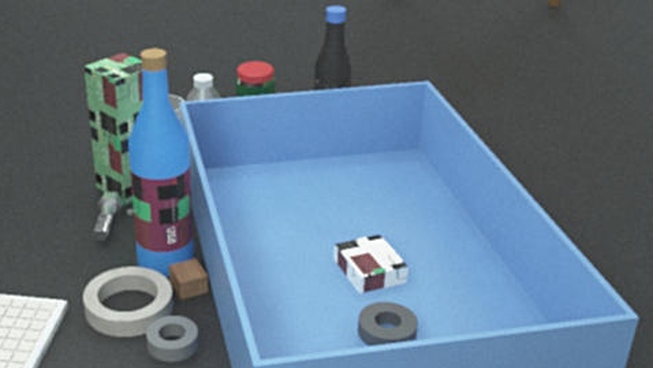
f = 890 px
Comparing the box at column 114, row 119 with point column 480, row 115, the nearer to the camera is the box at column 114, row 119.
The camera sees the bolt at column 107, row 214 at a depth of 1.24 meters.
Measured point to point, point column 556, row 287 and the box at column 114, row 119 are 0.63 meters apart.
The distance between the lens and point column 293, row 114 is 1.40 meters.
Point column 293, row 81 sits 1.72 meters from the camera.
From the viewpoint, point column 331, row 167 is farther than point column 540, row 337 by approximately 0.50 meters.
